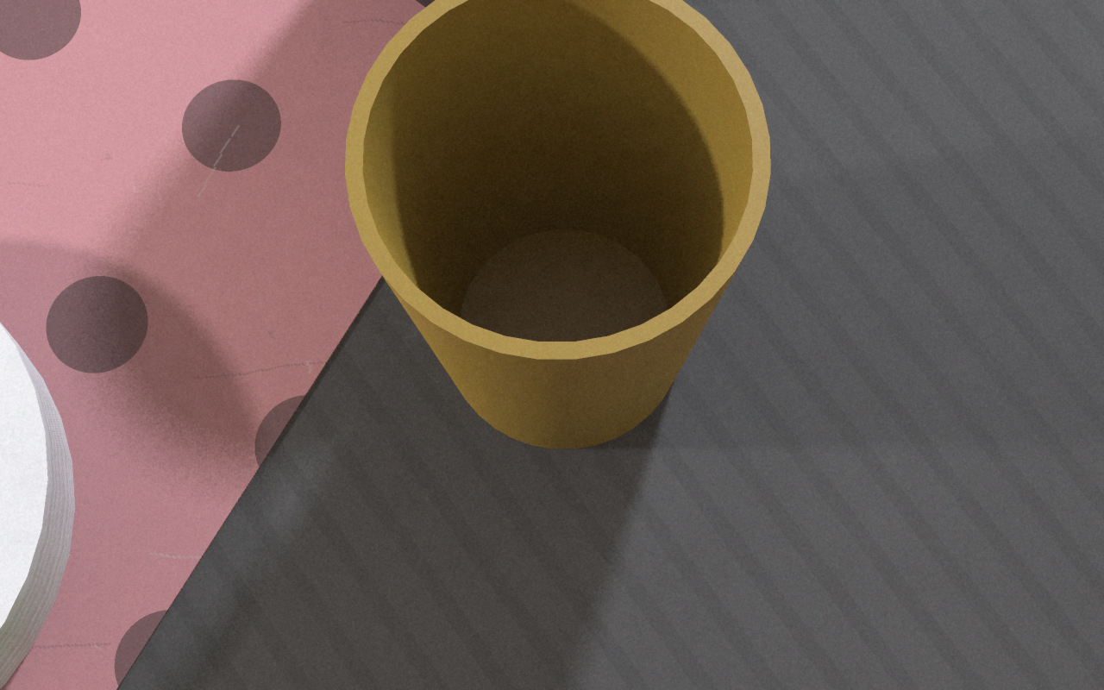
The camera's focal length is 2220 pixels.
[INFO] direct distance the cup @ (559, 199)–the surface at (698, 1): 6.4 centimeters
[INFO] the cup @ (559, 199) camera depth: 45.7 centimeters
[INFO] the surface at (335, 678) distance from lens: 44.6 centimeters
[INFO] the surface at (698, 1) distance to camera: 48.9 centimeters
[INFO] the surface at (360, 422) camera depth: 46.2 centimeters
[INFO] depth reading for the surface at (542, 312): 46.4 centimeters
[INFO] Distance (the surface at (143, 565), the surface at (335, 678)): 4.6 centimeters
